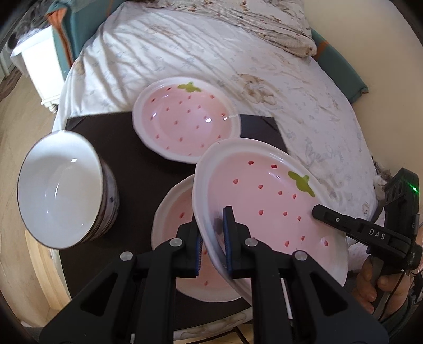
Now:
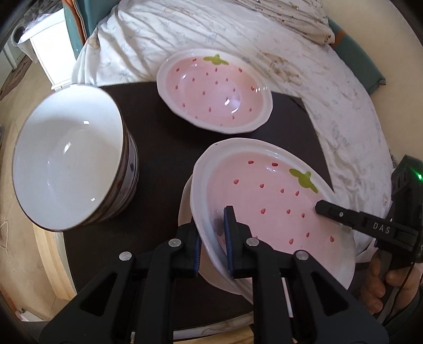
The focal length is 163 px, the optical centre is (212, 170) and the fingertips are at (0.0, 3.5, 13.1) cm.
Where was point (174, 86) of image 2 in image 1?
[149, 117]
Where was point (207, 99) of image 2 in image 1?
[179, 128]
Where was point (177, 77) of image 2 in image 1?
[152, 108]
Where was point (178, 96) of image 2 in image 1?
[152, 127]
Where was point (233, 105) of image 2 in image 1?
[203, 133]
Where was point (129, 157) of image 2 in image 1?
[108, 193]
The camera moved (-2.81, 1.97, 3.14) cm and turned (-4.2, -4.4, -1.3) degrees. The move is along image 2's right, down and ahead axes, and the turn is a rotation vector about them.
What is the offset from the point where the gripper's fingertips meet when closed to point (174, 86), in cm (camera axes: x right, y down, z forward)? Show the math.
In image 1: (149, 117)
Lens distortion: too large to triangulate
Depth ≈ 23.4 cm
Right of the camera ≈ -6.1 cm
Down from the camera ≈ -13.5 cm
Offset = (right, down, depth) - fingertips = (-6.1, -13.5, 23.4) - (0.0, 3.5, 13.1) = (-6.1, -17.0, 10.3) cm
Between the fingers? no
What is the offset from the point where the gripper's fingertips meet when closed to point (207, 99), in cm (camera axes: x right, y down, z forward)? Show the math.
In image 1: (179, 128)
Lens distortion: too large to triangulate
Depth ≈ 25.0 cm
Right of the camera ≈ -0.8 cm
Down from the camera ≈ -11.6 cm
Offset = (right, down, depth) - fingertips = (-0.8, -11.6, 25.0) - (0.0, 3.5, 13.1) = (-0.8, -15.1, 11.9) cm
Between the fingers? no
